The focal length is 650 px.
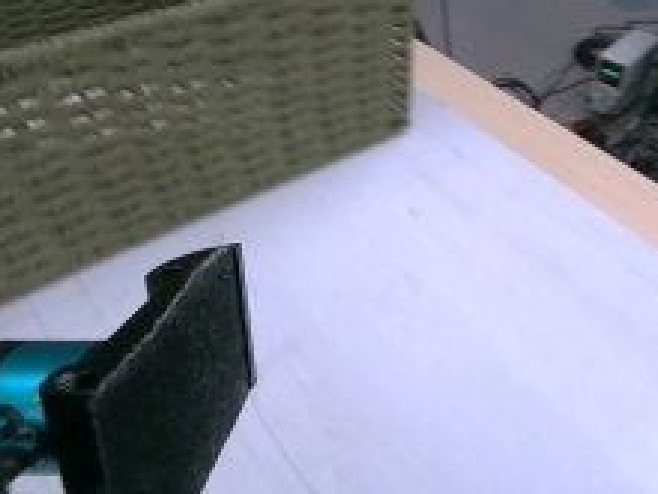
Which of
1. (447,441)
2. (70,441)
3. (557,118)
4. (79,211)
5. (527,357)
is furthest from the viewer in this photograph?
(557,118)

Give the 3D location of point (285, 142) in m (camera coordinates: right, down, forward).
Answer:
(-0.024, -0.061, 0.392)

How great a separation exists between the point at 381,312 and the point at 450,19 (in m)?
1.949

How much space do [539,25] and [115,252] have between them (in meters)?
1.978

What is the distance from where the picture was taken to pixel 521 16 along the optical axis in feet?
6.832

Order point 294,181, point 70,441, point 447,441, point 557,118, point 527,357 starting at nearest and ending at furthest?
point 70,441
point 447,441
point 527,357
point 294,181
point 557,118

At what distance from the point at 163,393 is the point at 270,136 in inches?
12.56

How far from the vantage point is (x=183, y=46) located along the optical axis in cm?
32.6

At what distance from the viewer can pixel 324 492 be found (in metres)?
0.262

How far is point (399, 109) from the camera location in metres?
0.428

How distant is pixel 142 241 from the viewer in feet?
1.242

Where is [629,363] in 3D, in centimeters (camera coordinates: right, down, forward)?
(14.3, 5.6, 29.1)

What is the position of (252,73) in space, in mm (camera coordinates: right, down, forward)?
(-38, -91, 355)

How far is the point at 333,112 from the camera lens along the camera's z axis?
400 millimetres

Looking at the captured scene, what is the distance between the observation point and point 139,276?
14.17 inches

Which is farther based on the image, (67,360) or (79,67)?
(79,67)

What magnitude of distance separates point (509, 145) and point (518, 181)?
6.7 centimetres

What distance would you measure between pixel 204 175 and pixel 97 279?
78 mm

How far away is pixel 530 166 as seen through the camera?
408mm

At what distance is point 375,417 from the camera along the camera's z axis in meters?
0.284

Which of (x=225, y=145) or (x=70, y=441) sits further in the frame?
(x=225, y=145)

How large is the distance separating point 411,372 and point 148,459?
237mm
